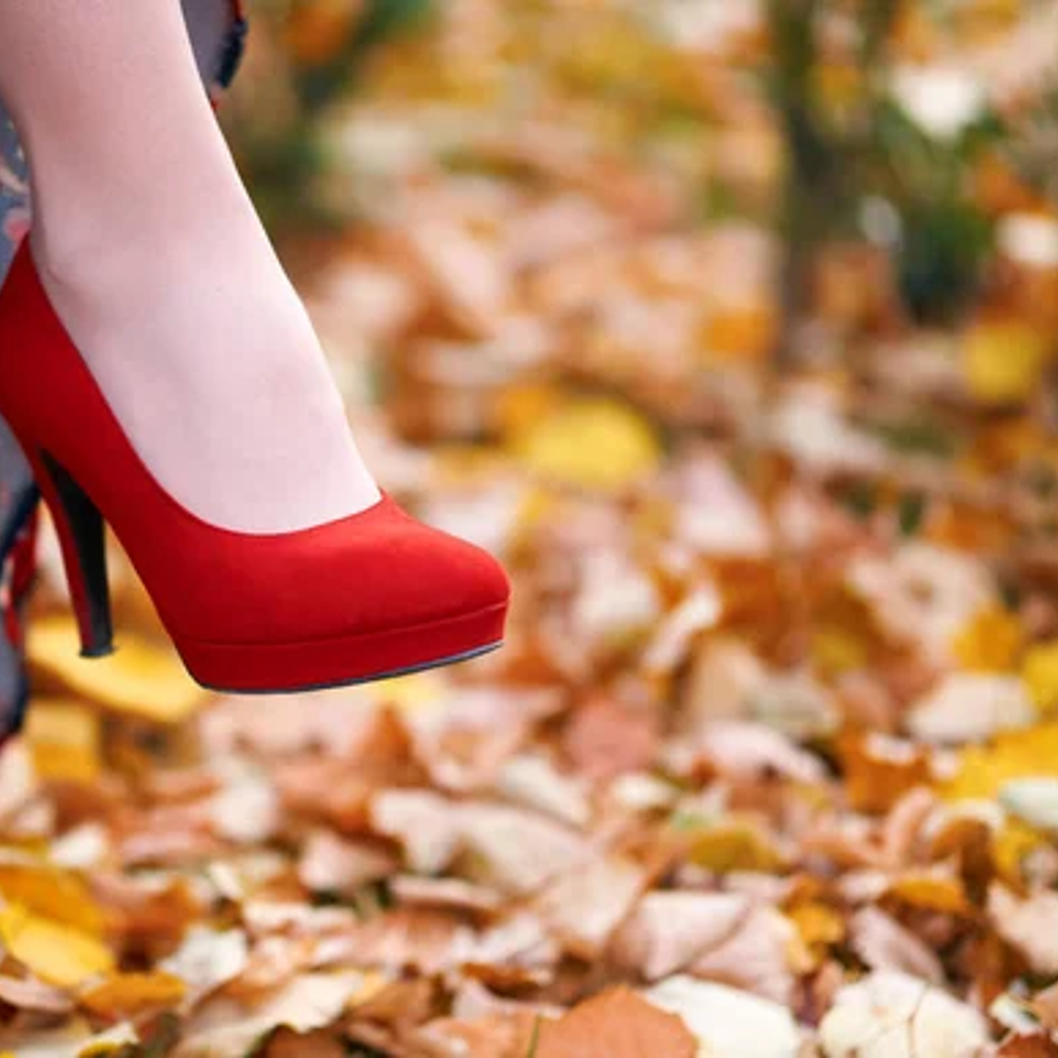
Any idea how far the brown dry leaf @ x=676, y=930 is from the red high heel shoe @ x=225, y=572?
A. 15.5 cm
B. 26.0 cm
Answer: B
